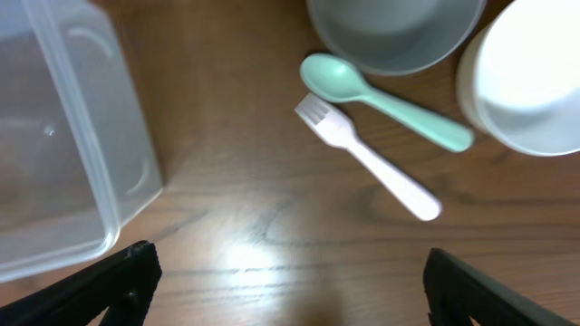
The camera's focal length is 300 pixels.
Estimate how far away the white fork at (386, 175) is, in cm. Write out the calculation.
True span ≈ 15.9 cm
Edge pixels: (303, 99), (433, 218)
Span in the image = √((433 - 303)² + (218 - 99)²) = 176 px
Distance from the camera = focal length · true span / span in the image = 300 · 15.9 / 176 = 27.1 cm
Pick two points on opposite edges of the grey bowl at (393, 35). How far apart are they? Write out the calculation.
True span ≈ 10.3 cm
Edge pixels: (321, 37), (465, 37)
Span in the image = 465 - 321 = 144 px
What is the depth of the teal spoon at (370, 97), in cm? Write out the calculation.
True span ≈ 16.0 cm
Edge pixels: (302, 63), (469, 147)
Span in the image = √((469 - 302)² + (147 - 63)²) = 187 px
Distance from the camera = focal length · true span / span in the image = 300 · 16.0 / 187 = 25.7 cm
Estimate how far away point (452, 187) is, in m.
0.265
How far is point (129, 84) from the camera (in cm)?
25.2
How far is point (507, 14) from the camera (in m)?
0.200
